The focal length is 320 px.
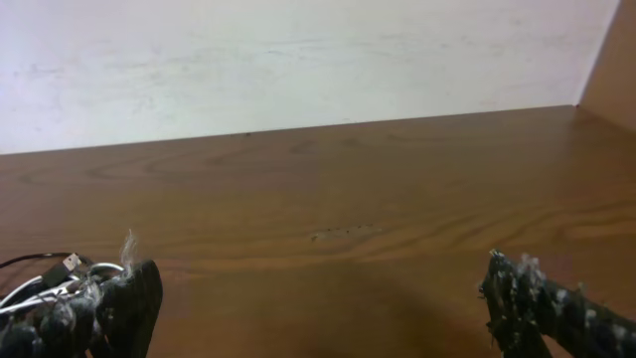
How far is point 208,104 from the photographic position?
56.4cm

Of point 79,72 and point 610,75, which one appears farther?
point 610,75

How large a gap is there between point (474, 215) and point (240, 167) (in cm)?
32.8

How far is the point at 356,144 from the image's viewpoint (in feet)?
1.770

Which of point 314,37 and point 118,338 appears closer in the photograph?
point 118,338

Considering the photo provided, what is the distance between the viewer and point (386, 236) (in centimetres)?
34.9

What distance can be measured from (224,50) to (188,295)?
1.270 feet

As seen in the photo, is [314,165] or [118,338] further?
[314,165]

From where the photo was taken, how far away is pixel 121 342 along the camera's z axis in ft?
0.267

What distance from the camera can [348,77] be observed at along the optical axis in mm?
559

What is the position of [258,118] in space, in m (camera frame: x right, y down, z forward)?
(-0.102, -0.107, 0.586)

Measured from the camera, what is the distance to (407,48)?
54.4 cm

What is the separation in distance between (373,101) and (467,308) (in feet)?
1.330

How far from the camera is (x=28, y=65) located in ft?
1.681

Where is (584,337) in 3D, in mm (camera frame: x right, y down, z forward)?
(51, 30, 60)

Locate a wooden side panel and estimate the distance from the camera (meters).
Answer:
(611,60), 0.563 meters

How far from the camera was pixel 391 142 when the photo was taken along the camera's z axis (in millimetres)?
539

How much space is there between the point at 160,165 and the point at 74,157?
0.595ft
